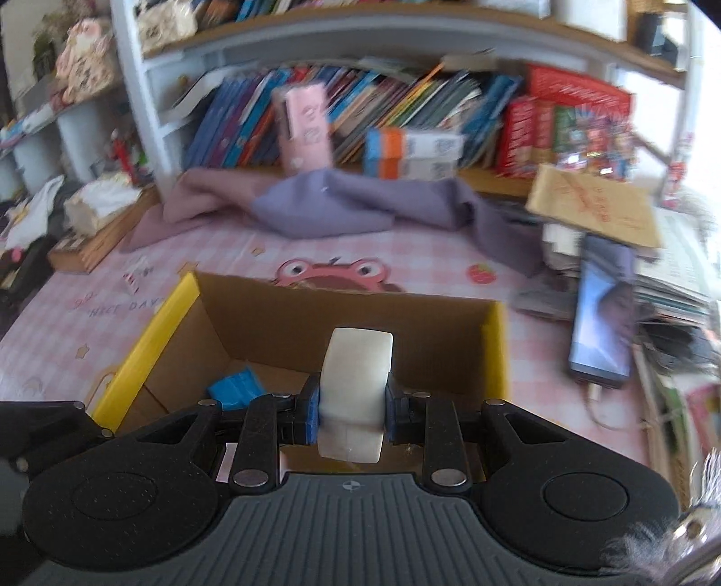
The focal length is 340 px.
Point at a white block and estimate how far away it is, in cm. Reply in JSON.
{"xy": [356, 397], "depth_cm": 11.2}
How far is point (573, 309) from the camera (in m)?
0.325
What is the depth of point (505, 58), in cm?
43.1
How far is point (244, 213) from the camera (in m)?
0.518
